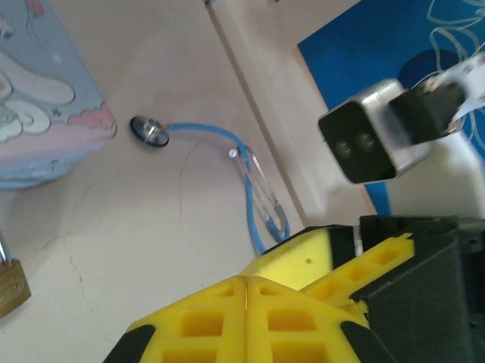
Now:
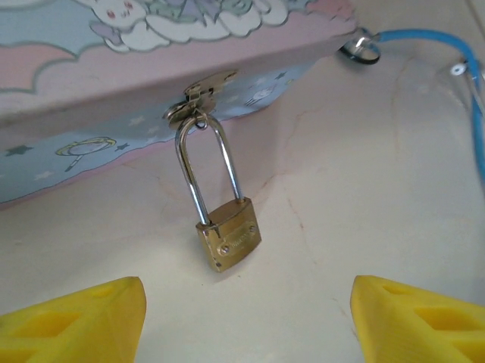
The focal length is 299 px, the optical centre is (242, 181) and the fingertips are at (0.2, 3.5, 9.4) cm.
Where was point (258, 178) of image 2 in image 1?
[39, 240]
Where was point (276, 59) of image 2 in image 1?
[35, 156]
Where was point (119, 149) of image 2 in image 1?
out of view
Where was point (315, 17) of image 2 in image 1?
[76, 127]
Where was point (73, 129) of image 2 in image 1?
out of view
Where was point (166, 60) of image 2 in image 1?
out of view
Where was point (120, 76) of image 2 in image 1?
out of view
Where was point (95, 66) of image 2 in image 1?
out of view
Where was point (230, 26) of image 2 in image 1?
out of view
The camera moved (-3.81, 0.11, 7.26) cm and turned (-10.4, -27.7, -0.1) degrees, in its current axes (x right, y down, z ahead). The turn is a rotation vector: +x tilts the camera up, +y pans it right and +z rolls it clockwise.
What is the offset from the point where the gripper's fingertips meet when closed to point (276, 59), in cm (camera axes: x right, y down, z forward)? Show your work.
Match in image 1: (35, 156)
Lens distortion: small
Corrected for the turn = (35, 156) rotated by (10.4, 27.7, 0.1) degrees = (203, 108)
Disparity in x = 203 - 276 = -73 px
Pixels from centre = 203 - 242 = -39 px
Depth = (focal length * move right - pixels from centre * move ahead) / disparity = (299 * (-3.81) - (-39) * 7.26) / (-73) = (-1139.19 - (-283.14)) / (-73) = -856.05 / (-73) = 11.7 cm
Right of the camera = (x - centre x) * depth / focal length = (276 - 242) * 11.7 / 299 = 1.3 cm
Down from the camera = (y - centre y) * depth / focal length = (59 - 181) * 11.7 / 299 = -4.8 cm
From the fingertips = (right, down, depth) - fingertips = (1.3, -4.8, 11.7) - (0.2, 3.5, 9.4) = (1.1, -8.3, 2.3) cm
Is that point where the fingertips would close? no
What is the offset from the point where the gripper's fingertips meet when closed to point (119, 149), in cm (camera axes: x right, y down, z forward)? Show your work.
Match in image 1: out of view, so can't triangulate
Depth by eye: about 12.2 cm
Right of the camera = (x - centre x) * depth / focal length = (119 - 242) * 12.2 / 299 = -5.0 cm
Down from the camera = (y - centre y) * depth / focal length = (149 - 181) * 12.2 / 299 = -1.3 cm
From the fingertips = (right, down, depth) - fingertips = (-5.0, -1.3, 12.2) - (0.2, 3.5, 9.4) = (-5.2, -4.8, 2.8) cm
Is that point where the fingertips would close? no
